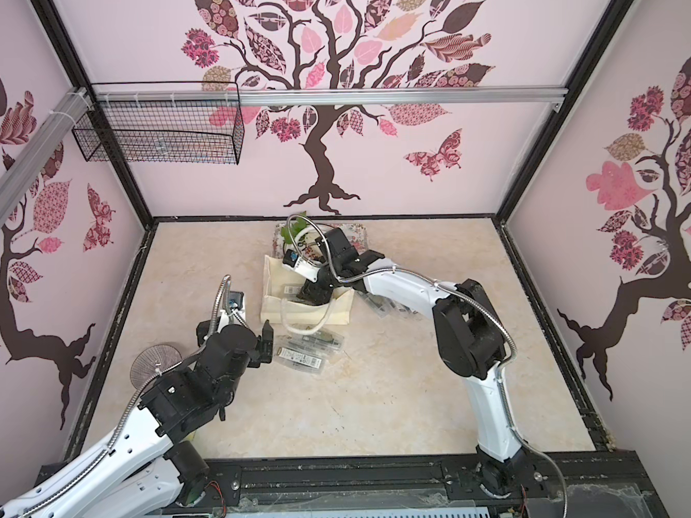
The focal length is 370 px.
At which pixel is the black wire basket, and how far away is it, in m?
(122, 128), 0.977 m
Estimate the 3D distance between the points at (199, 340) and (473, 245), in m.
0.88
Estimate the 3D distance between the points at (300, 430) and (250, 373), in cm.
17.9
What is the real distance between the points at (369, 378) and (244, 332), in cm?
44.4
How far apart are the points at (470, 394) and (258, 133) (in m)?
0.83
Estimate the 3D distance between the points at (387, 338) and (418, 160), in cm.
54.8
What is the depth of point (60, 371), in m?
0.84
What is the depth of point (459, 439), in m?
0.81
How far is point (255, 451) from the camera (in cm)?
79.8
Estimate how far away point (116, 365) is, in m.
0.92
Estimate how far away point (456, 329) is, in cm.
54.9
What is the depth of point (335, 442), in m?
0.81
